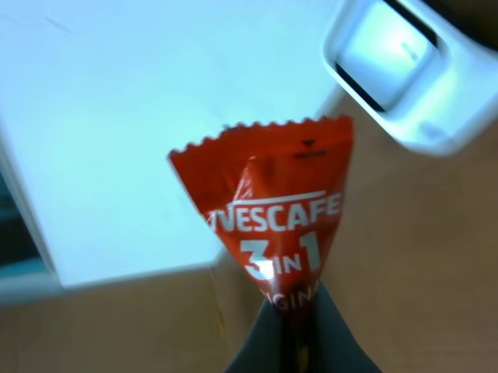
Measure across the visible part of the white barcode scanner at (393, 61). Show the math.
True size ≈ 14.3 cm
Edge pixels: (334, 23), (490, 123)
Apparent size = √((490 − 334)² + (123 − 23)²) = 185 px
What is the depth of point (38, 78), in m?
0.30
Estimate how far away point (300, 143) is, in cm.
6.8
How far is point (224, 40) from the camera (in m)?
0.30
